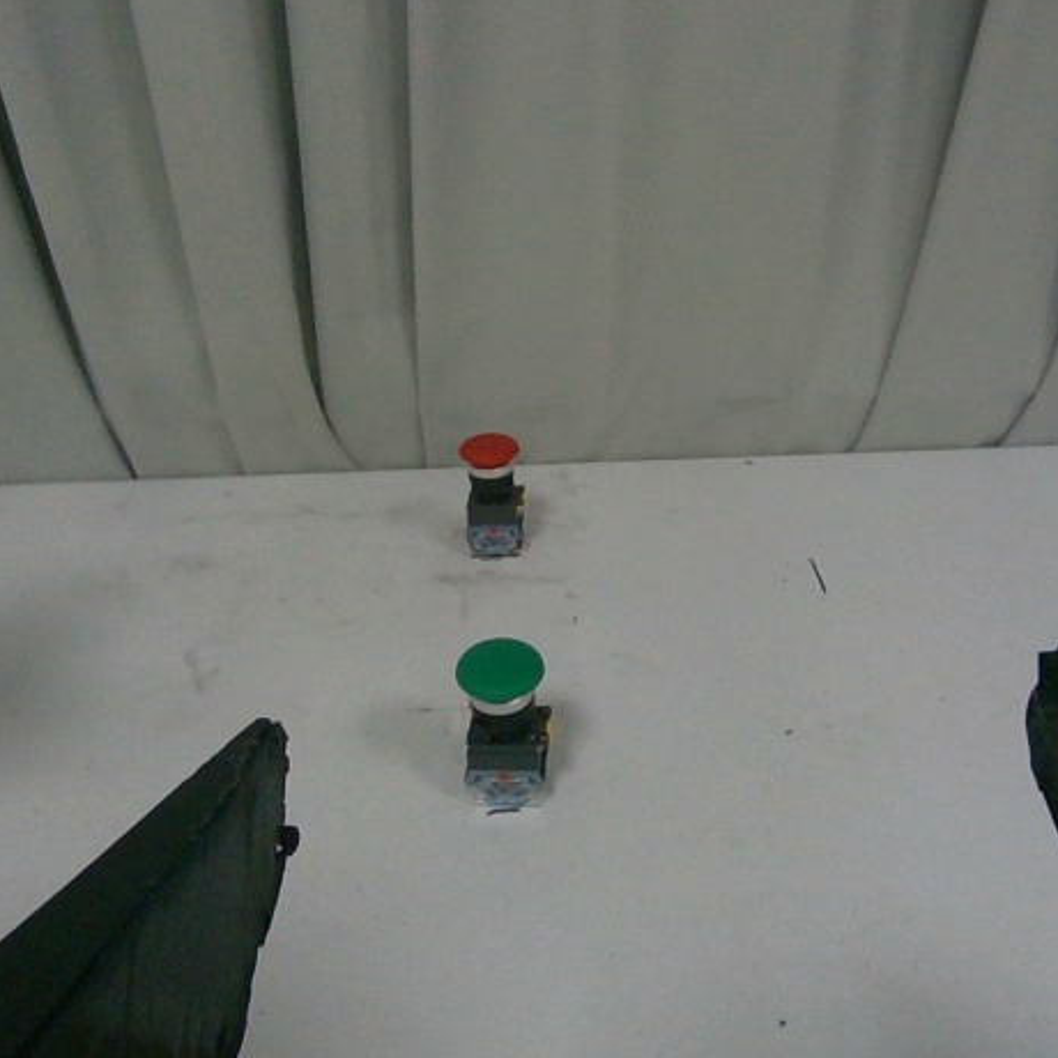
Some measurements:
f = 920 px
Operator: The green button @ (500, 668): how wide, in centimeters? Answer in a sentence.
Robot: The width of the green button @ (500, 668) is 3.8 centimeters.
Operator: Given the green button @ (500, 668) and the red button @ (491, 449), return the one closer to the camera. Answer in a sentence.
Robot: Of the green button @ (500, 668) and the red button @ (491, 449), the shallower in depth is the green button.
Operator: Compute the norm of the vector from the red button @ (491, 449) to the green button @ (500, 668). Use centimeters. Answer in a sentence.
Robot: The 3D distance between the red button @ (491, 449) and the green button @ (500, 668) comes to 20.8 centimeters.
